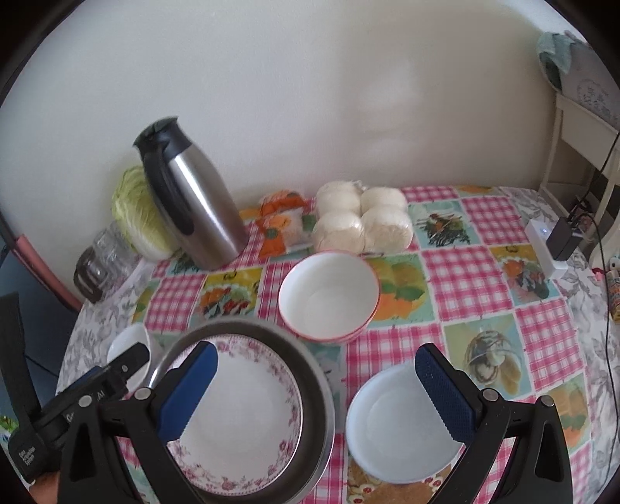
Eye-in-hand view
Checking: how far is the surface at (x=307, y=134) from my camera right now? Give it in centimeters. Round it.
41 centimeters.

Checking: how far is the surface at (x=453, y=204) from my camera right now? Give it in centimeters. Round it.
39 centimeters.

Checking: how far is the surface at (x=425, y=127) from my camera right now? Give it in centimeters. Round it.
38 centimeters.

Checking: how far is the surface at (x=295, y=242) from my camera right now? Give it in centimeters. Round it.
37 centimeters.

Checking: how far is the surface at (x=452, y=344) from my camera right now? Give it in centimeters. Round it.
25 centimeters.

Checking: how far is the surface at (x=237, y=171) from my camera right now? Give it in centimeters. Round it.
47 centimeters.

